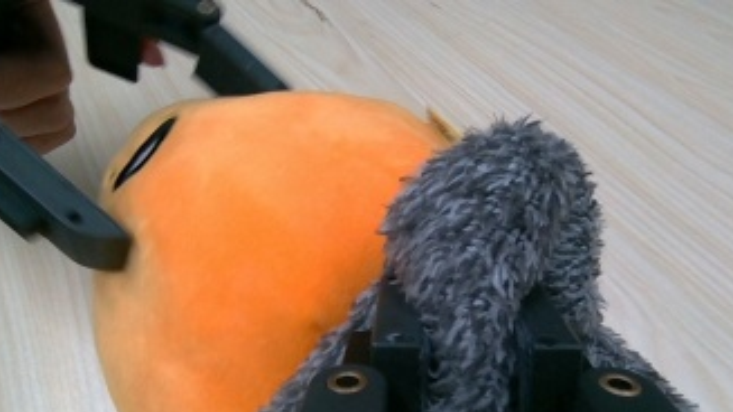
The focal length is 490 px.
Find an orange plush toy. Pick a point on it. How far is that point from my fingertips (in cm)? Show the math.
Where the fingertips would meet: at (443, 296), depth ~ 11.2 cm
Orange plush toy: at (252, 184), depth ~ 12.3 cm
Ahead = object depth - fingertip depth = 12.3 - 11.2 = 1.1 cm
Right of the fingertips ~ -4.7 cm
Down from the fingertips ~ -2.8 cm
Distance = sqrt(ahead**2 + right**2 + down**2) = sqrt(1.1**2 + (-4.7)**2 + (-2.8)**2) = 5.6 cm
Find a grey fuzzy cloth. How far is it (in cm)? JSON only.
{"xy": [494, 220], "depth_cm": 8.4}
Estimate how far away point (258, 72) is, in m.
0.159
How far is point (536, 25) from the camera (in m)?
0.356
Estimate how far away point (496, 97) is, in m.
0.303
